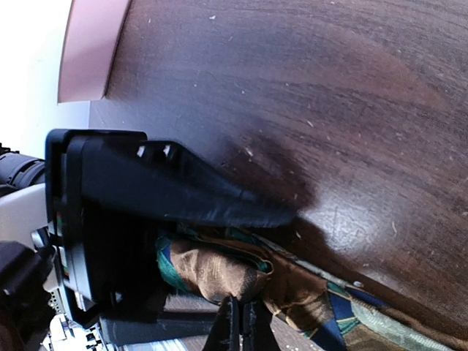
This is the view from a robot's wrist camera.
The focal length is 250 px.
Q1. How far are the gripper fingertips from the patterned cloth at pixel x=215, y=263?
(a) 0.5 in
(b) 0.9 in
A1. (b) 0.9 in

